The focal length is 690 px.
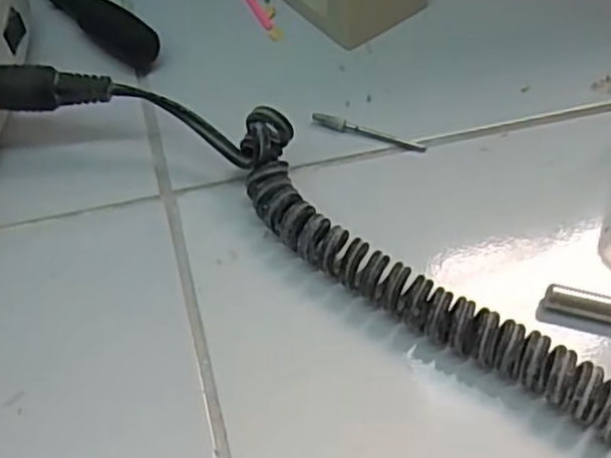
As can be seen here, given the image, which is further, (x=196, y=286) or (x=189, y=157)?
(x=189, y=157)

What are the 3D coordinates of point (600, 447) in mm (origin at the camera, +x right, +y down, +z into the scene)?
(83, 62, 198)

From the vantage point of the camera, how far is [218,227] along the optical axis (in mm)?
241

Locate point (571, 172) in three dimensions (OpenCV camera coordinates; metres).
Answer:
(0.095, -0.020, 0.256)

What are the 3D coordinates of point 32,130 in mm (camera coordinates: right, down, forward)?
(-107, -38, 265)

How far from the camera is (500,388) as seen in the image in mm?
208

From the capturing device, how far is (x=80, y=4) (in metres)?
0.294

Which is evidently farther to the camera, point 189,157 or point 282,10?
point 282,10

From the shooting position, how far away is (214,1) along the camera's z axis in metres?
0.314

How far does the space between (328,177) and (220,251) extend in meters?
0.049

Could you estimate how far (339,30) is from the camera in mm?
292

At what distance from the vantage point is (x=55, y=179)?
263mm

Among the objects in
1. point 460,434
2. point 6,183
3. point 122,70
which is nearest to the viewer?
point 460,434

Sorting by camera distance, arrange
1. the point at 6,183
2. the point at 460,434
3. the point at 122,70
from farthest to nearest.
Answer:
the point at 122,70
the point at 6,183
the point at 460,434

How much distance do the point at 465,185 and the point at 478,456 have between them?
10.0 cm

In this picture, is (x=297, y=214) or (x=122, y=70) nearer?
(x=297, y=214)

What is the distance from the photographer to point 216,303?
22.3 centimetres

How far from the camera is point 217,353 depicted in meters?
0.213

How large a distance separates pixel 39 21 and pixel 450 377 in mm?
226

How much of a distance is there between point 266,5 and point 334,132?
8.2 cm

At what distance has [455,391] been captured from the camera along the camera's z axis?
20.7 cm

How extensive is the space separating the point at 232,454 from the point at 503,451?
0.252ft
